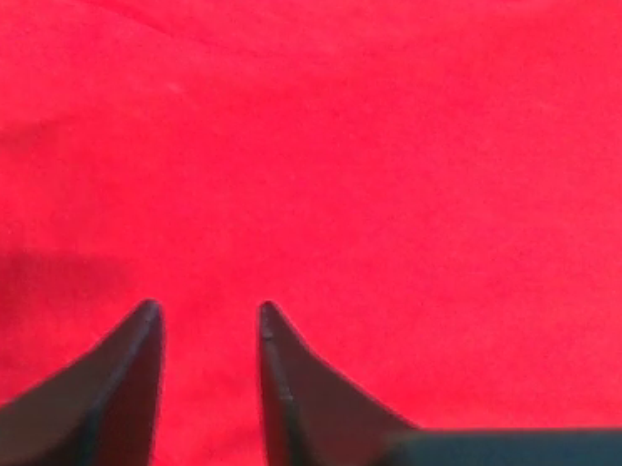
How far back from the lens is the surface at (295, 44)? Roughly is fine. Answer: 193 mm
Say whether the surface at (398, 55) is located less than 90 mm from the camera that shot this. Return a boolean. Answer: false
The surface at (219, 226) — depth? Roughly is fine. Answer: 194 mm
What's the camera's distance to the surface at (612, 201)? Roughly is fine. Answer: 253 mm
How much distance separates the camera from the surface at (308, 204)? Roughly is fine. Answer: 204 mm
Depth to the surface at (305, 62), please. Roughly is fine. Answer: 195 mm
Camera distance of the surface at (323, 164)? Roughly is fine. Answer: 203 mm
